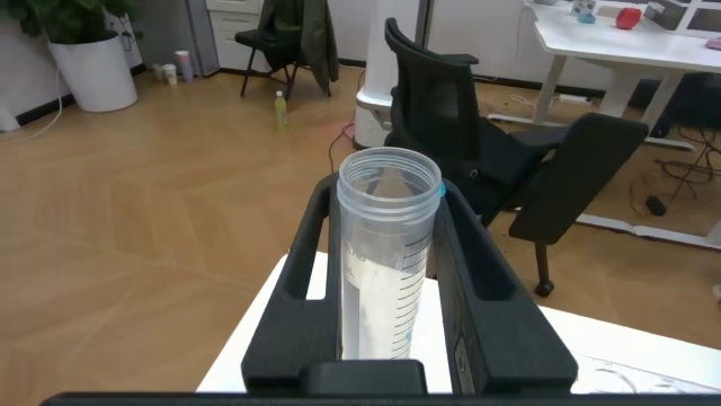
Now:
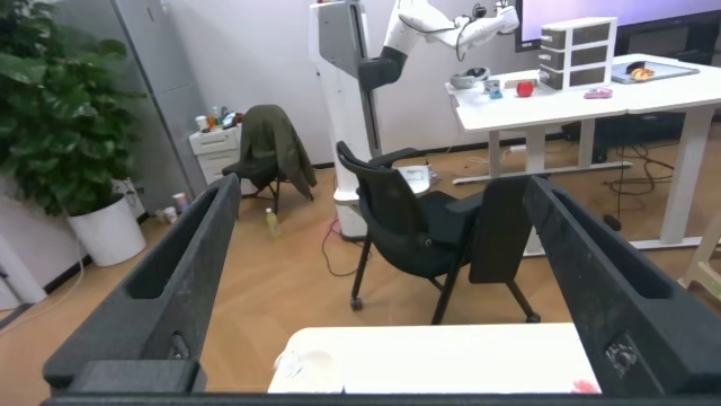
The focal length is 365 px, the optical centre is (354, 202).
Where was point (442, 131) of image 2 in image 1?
[496, 54]
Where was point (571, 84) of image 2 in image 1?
[690, 25]
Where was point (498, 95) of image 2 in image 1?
[590, 19]
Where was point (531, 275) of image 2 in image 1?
hidden
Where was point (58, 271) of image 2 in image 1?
[33, 103]
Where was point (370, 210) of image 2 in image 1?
[403, 117]
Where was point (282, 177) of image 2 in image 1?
[301, 62]
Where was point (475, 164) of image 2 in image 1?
[517, 103]
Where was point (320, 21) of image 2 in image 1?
out of view
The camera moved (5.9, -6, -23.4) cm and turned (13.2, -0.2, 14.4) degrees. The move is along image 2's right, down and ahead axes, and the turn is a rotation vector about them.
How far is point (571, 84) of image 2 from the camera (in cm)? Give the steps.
Same point in image 1: (690, 25)
Lens distortion: small
Without the rotation = (690, 25) rotated by (-13.2, 0.2, -14.4) degrees = (619, 51)
Parallax in x = 619 - 571 = 48 px
Pixels from centre = 619 - 354 = 265 px
Depth = (focal length × move right - pixels from centre × move ahead) / parallax = (365 × 5.9 - 265 × (-23.4)) / 48 = (2153.5 - (-6201)) / 48 = 8354.5 / 48 = 174.1 cm
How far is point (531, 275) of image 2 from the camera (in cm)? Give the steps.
Same point in image 1: hidden, so can't triangulate
Depth by eye ≈ 167.3 cm
